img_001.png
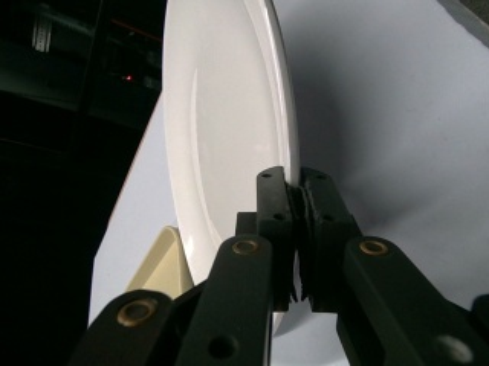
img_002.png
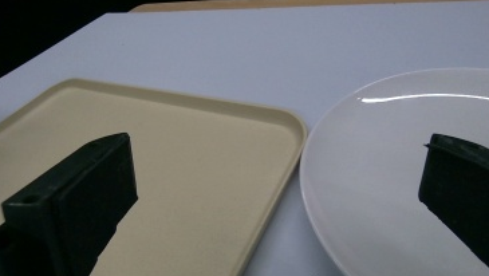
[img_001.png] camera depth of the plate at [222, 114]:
8.5 inches.
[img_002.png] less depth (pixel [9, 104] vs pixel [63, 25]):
Pixel [9, 104].
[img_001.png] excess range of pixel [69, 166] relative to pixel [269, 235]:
55.9 inches.
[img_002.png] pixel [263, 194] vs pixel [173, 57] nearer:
Pixel [263, 194].
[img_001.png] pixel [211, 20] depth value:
8.0 inches.
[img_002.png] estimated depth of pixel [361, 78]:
10.9 inches.
